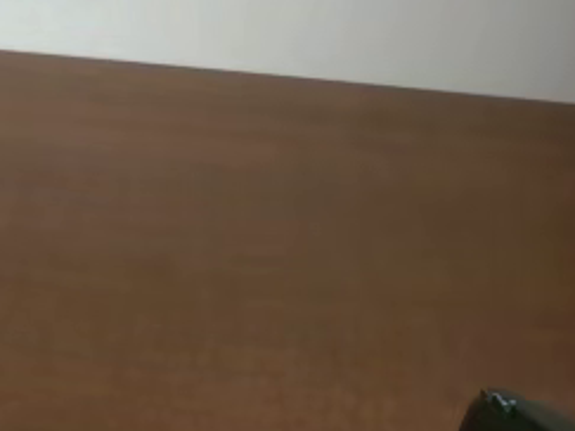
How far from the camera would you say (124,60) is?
61.2 centimetres

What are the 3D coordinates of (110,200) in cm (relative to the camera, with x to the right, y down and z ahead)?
(-10.4, -0.8, 44.6)

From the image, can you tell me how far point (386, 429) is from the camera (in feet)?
1.128

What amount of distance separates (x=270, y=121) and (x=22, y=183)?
197mm

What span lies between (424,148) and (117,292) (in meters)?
0.271

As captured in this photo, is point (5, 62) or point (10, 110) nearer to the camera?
point (10, 110)

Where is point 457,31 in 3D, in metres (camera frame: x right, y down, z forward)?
(0.127, -0.142, 0.627)

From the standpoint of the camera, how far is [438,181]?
0.532 m

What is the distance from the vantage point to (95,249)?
404mm

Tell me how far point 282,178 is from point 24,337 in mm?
212

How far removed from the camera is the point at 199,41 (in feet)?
1.997

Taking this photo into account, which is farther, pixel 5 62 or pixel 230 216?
pixel 5 62

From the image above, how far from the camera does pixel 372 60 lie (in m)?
0.634

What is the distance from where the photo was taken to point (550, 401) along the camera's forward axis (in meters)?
0.379

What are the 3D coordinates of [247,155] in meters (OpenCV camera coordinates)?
(-0.028, -0.040, 0.520)

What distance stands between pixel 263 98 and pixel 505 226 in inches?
7.74

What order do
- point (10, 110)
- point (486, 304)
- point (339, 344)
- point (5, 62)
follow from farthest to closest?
point (5, 62) → point (10, 110) → point (486, 304) → point (339, 344)

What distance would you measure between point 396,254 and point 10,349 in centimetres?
21.9

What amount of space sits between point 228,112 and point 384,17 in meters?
0.147

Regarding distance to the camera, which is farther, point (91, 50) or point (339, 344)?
point (91, 50)

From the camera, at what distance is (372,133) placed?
0.573 m

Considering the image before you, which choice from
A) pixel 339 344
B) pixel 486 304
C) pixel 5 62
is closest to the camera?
pixel 339 344

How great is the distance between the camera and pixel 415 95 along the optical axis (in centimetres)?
64.2
